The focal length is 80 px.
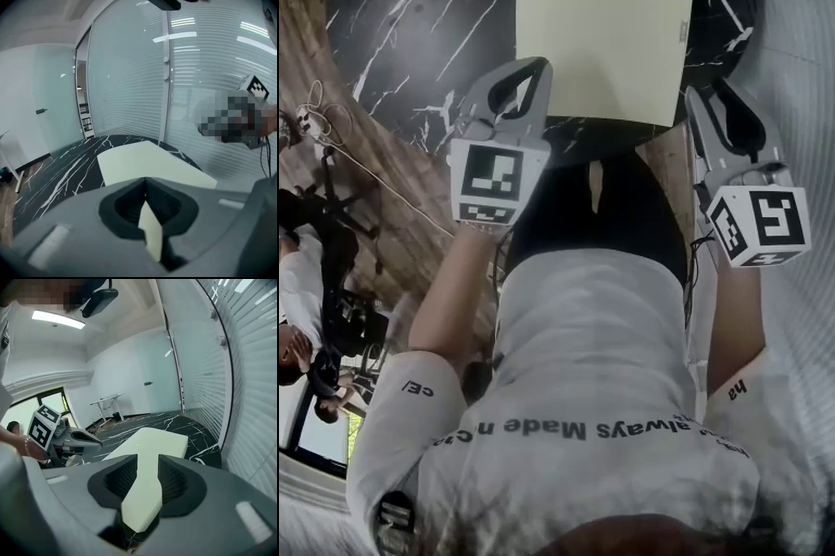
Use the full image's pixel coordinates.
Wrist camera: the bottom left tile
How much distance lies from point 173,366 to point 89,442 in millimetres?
2184

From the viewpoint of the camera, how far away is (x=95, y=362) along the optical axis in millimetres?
2487

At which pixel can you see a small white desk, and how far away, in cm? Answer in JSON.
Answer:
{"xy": [107, 399], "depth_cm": 197.9}

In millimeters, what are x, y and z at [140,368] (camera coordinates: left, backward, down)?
(-13, -2003, -1341)

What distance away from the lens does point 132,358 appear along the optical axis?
197.7 cm

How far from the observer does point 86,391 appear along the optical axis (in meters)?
2.916

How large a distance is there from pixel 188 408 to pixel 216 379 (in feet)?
2.544

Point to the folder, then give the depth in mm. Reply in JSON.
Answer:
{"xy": [152, 438], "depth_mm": 329}

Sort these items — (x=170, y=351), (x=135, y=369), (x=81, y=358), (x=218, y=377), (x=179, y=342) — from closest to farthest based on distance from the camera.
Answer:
(x=218, y=377)
(x=179, y=342)
(x=170, y=351)
(x=135, y=369)
(x=81, y=358)

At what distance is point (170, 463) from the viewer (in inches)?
3.20

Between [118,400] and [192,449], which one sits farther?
[118,400]

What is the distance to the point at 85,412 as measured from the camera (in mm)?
2915

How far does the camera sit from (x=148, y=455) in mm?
260

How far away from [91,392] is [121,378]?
1574 millimetres

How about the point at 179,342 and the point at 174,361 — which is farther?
the point at 174,361

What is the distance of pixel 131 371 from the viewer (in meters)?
2.135

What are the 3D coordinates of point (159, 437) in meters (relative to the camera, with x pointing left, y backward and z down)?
(-0.085, -0.324, 0.082)

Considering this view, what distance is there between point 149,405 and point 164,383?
780 mm

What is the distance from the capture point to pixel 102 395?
2.945m
